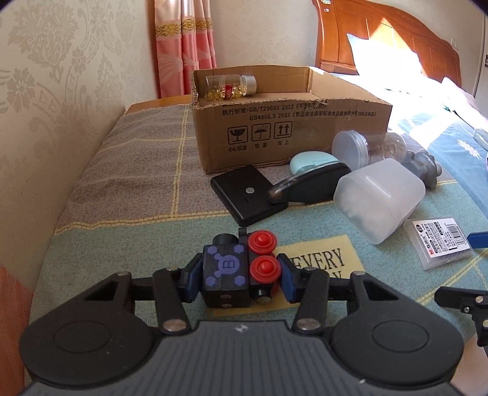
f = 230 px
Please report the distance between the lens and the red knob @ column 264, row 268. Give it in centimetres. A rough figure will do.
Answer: 13 cm
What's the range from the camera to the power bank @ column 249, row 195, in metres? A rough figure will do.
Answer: 0.21 m
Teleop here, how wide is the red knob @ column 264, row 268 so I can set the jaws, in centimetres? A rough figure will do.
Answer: 2 cm
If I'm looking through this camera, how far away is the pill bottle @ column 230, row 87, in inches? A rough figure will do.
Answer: 14 in
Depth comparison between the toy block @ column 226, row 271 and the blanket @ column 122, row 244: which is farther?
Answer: The blanket
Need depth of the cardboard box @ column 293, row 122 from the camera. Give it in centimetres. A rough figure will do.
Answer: 22 cm
